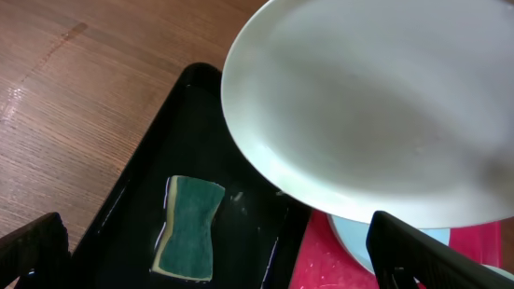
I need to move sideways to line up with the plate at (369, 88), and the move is ninety-four millimetres to the right.
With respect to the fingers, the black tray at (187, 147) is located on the left.
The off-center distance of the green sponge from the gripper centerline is thirty-three millimetres to the left.
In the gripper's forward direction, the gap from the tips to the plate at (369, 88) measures one hundred four millimetres.
